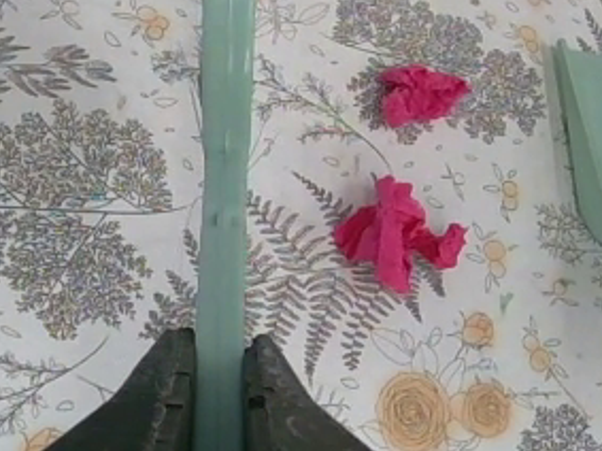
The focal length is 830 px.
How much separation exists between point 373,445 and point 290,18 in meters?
0.216

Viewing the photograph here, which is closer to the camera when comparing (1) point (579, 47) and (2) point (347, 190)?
(2) point (347, 190)

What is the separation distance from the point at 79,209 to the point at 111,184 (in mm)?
19

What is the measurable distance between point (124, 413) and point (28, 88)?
11.69 inches

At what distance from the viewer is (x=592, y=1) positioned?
0.511 meters

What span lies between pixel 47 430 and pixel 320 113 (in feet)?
0.660

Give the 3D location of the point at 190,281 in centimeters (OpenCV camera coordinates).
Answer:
(-5.1, 2.6, 37.5)

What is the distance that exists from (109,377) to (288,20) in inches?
7.92

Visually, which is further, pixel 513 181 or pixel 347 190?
pixel 513 181

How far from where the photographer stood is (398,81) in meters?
0.426

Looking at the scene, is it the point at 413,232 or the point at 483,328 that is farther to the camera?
the point at 483,328

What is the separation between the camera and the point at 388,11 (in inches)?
17.79

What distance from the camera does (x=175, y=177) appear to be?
1.258 ft

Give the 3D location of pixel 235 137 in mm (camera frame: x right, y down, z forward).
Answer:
(-12, -16, 151)

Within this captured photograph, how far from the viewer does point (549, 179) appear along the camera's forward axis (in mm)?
467

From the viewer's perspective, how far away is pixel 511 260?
445 mm

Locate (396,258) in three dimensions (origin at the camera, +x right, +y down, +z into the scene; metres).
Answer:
(0.042, 0.015, 0.376)

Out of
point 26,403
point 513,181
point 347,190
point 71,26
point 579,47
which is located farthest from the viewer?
point 579,47

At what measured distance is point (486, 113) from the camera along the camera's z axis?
0.461 meters

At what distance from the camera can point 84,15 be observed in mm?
385

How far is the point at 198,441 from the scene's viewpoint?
12.6 centimetres

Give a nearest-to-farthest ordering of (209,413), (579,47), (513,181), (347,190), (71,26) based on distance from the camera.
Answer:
(209,413)
(71,26)
(347,190)
(513,181)
(579,47)

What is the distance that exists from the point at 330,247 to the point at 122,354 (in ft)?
0.374
